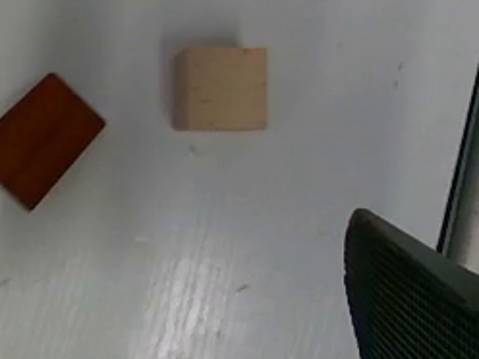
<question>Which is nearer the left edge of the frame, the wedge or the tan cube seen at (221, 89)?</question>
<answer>The wedge.</answer>
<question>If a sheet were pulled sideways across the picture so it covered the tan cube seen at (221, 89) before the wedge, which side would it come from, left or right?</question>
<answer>Right.</answer>
